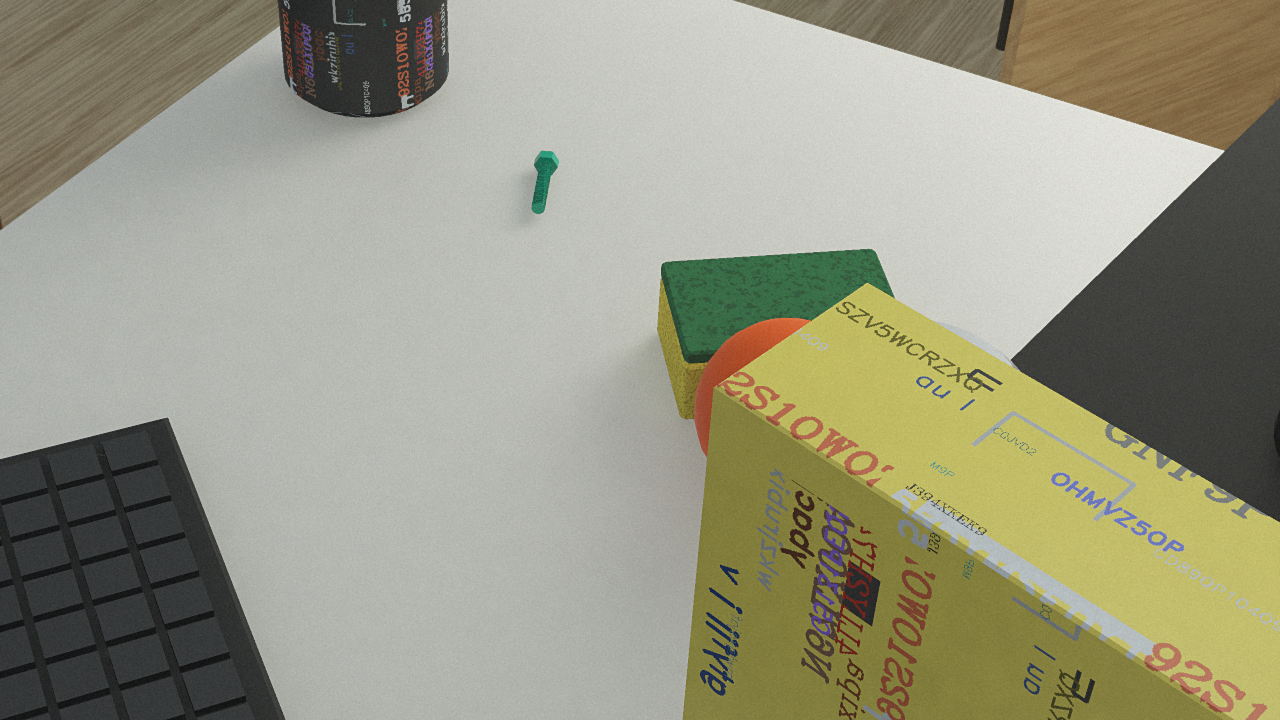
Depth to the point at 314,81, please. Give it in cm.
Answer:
85.2
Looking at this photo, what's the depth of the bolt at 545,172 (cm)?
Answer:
82.6
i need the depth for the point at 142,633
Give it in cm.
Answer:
60.9
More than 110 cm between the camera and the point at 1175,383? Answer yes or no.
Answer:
No
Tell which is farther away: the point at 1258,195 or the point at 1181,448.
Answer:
point at 1258,195
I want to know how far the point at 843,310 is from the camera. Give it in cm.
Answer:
44.4
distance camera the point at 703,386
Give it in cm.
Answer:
66.6
